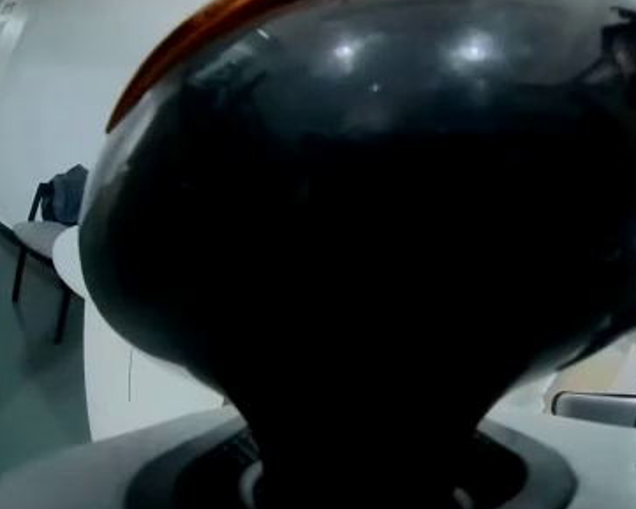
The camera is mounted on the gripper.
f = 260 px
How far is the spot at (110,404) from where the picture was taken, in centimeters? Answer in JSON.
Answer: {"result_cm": 47.3}
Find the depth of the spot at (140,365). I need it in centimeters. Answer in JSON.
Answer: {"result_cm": 45.1}
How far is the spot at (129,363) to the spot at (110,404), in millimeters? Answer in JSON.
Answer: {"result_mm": 161}
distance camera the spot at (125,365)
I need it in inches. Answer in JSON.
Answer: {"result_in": 17.7}
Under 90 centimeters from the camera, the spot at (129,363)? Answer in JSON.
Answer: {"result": true}
